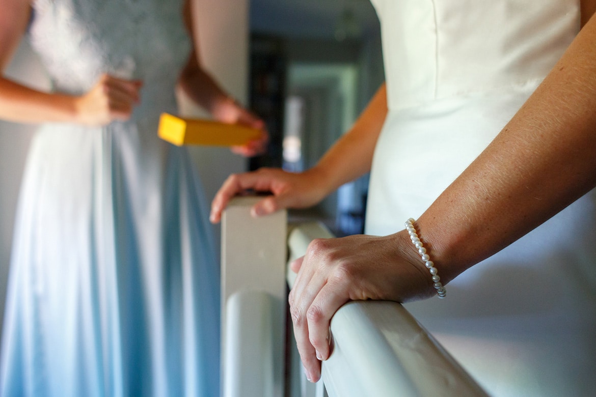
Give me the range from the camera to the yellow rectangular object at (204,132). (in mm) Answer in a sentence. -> The yellow rectangular object at (204,132) appears at a camera distance of 1006 mm.
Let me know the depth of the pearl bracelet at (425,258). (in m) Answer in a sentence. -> The pearl bracelet at (425,258) lies at roughly 0.442 m from the camera.
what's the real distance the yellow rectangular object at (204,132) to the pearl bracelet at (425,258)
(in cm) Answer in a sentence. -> Measured in 3D, the distance from the yellow rectangular object at (204,132) to the pearl bracelet at (425,258) is 63.2 cm.
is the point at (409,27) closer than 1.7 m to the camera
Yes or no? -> Yes.
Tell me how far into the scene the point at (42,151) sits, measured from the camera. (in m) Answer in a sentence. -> The point at (42,151) lies at roughly 1.333 m from the camera.
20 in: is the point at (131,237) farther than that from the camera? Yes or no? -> Yes.
